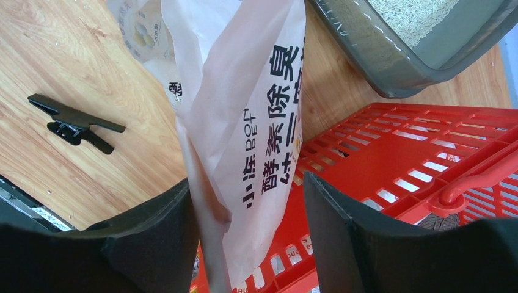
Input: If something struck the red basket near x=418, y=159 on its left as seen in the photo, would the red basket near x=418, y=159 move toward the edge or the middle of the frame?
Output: the edge
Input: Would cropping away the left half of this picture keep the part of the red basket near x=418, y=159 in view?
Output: yes
